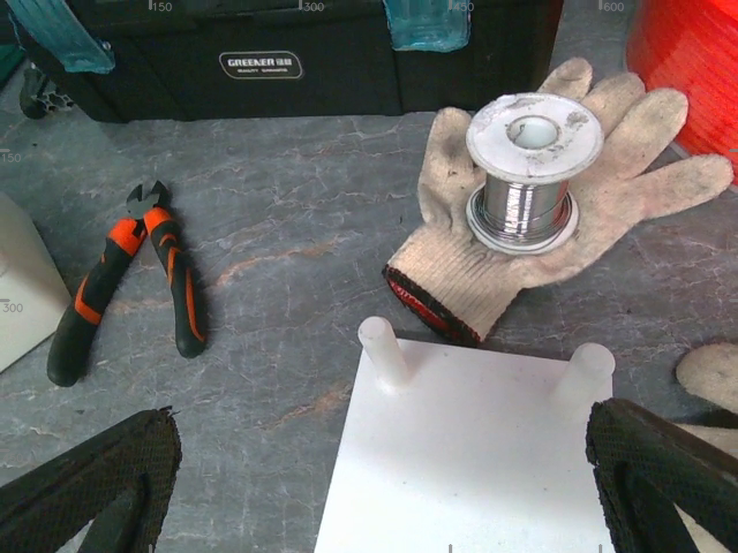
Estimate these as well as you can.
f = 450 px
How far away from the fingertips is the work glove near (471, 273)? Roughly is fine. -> about 16 cm
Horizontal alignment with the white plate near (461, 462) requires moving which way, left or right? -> right
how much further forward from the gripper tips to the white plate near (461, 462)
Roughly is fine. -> about 7 cm
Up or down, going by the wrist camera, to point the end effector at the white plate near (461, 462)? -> down
